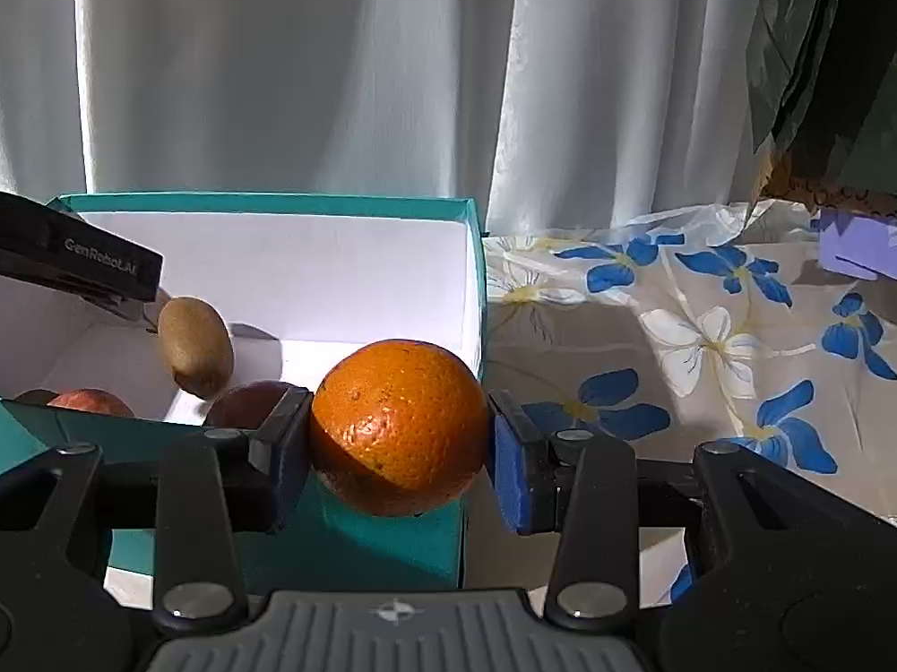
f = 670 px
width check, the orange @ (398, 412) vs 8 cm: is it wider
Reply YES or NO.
NO
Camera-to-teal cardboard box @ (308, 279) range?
~42.9 cm
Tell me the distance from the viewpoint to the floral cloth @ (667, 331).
~44.7 cm
